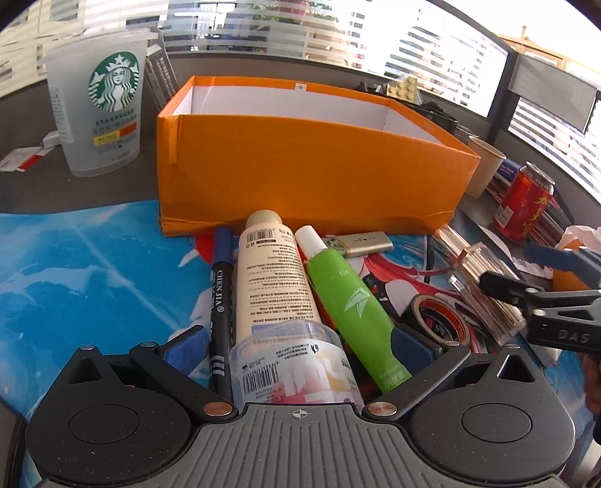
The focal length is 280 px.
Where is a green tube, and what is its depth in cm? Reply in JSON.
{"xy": [357, 314], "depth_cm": 16.7}
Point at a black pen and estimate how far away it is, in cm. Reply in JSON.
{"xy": [222, 324], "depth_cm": 15.3}
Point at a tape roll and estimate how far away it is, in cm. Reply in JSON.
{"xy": [439, 314], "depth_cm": 19.1}
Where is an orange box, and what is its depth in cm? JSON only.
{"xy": [337, 160], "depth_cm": 19.8}
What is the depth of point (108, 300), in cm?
16.1
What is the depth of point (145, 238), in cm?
21.0
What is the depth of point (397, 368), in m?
0.148
